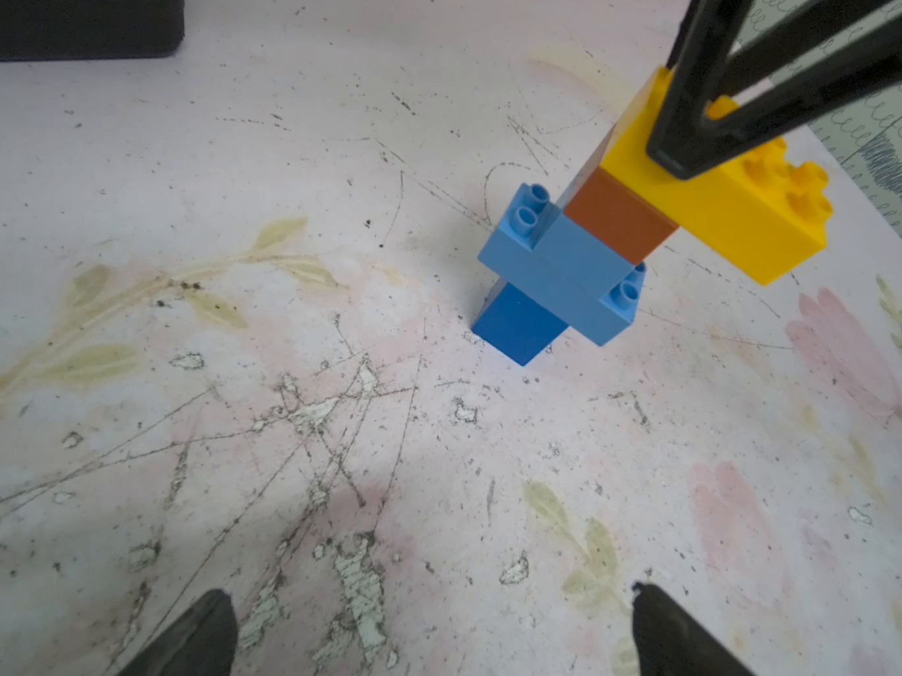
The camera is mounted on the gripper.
Tell me the distance from the camera to the dark blue brick at pixel (x=518, y=326). Roughly is fine. Reply in plain English. Answer: Approximately 200 mm.
How far is the yellow brick at pixel (x=718, y=206) beyond where the jaws currently end, along the gripper axis? Roughly is fine. Reply in plain English. Answer: Still 72 mm.
Please check if the fingers are aligned to the light blue brick at pixel (x=562, y=267) within 40 mm. Reply YES or NO. Answer: NO.
To point my fingers straight at the brown block, up or down in my image? Reply in plain English. Answer: Should be up.
